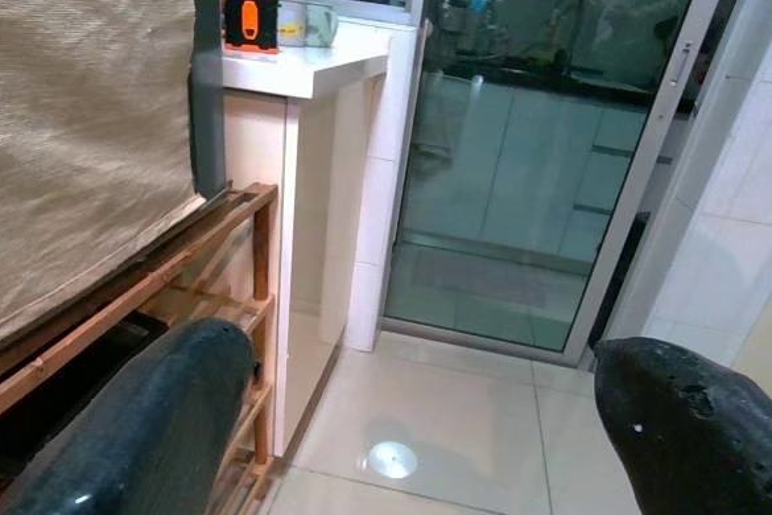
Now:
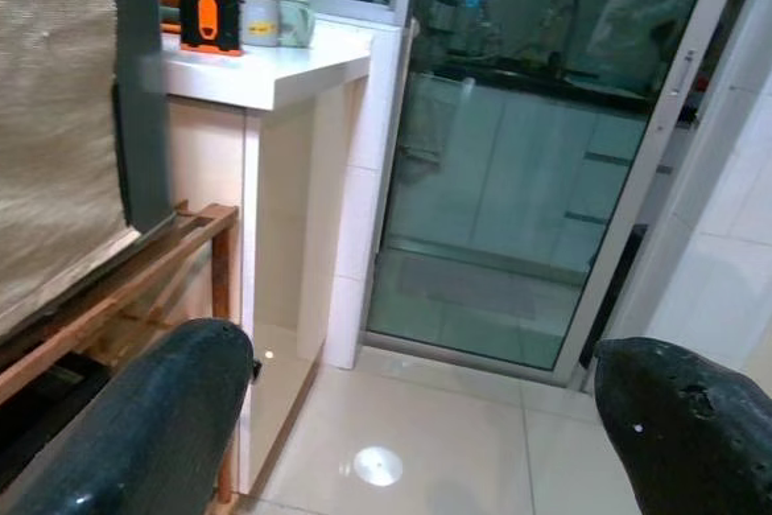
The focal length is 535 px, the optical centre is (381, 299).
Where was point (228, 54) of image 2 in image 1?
[267, 52]
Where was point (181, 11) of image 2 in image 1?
[226, 15]
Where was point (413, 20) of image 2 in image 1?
[427, 21]
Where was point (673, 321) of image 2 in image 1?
[676, 301]
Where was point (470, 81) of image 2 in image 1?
[479, 79]
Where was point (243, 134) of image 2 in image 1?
[284, 120]
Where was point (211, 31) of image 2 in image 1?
[253, 31]
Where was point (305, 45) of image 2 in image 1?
[328, 45]
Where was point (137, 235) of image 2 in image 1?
[203, 201]
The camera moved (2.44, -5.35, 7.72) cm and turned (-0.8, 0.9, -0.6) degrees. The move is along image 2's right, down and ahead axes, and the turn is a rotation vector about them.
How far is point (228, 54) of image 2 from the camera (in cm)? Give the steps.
In image 1: (267, 52)
Lens distortion: small
With the camera's turn undone = (267, 52) rotated by (0.8, -0.9, 0.6) degrees = (260, 41)
Parallax in x = 260 - 228 = 32 px
Pixels from centre = 260 - 381 = -121 px
Depth = (focal length × move right - pixels from centre × move ahead) / parallax = (535 × 2.44 - (-121) × 7.72) / 32 = (1305.4 - (-934.12)) / 32 = 2239.52 / 32 = 70.0 cm
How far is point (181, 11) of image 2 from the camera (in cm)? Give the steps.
In image 1: (226, 15)
Lens distortion: small
With the camera's turn undone = (226, 15) rotated by (0.8, -0.9, 0.6) degrees = (219, 2)
Parallax in x = 219 - 181 = 38 px
Pixels from centre = 219 - 381 = -162 px
Depth = (focal length × move right - pixels from centre × move ahead) / parallax = (535 × 2.44 - (-162) × 7.72) / 38 = (1305.4 - (-1250.64)) / 38 = 2556.04 / 38 = 67.3 cm
